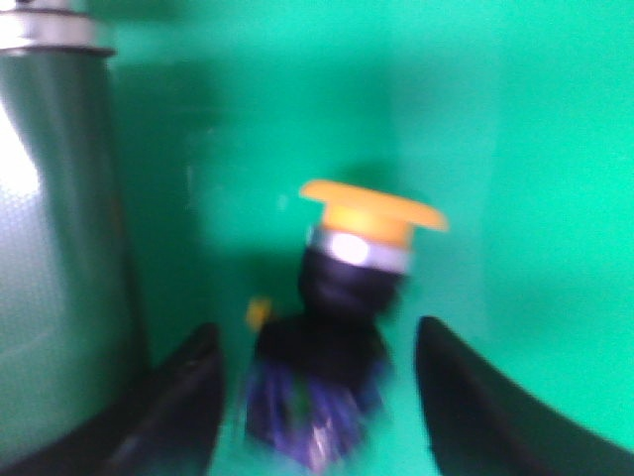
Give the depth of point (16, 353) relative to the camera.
9.0 centimeters
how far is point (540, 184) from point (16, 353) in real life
13.8 centimeters
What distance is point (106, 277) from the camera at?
9.3 centimeters
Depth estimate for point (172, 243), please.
13.0 centimeters
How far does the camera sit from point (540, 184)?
14.5 centimeters
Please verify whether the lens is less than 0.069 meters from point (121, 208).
no
